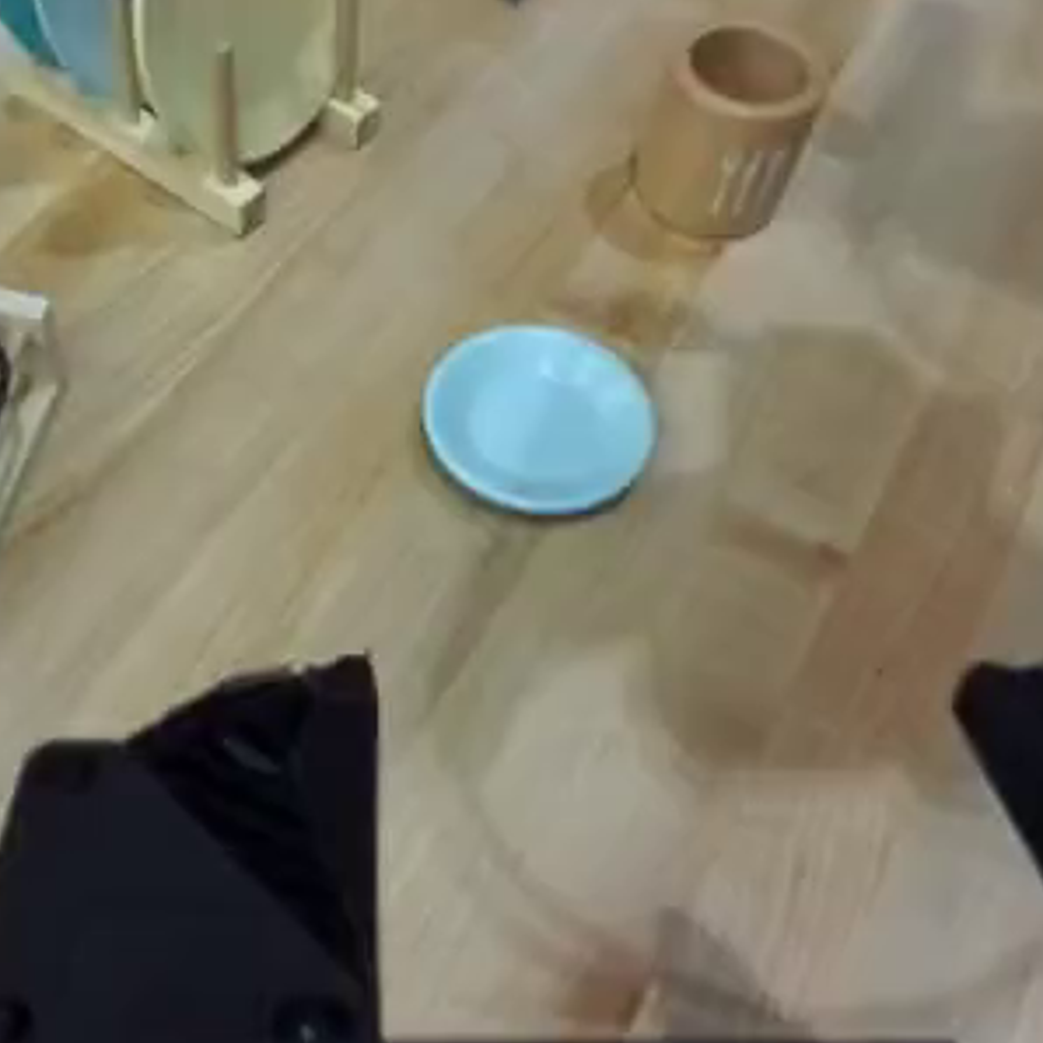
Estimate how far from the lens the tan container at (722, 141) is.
18.2 inches

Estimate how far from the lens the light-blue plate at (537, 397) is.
17.6 inches

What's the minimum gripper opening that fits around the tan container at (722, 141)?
2.1 inches

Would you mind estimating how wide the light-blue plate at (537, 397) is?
3.1 inches

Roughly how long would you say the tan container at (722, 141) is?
3.1 inches

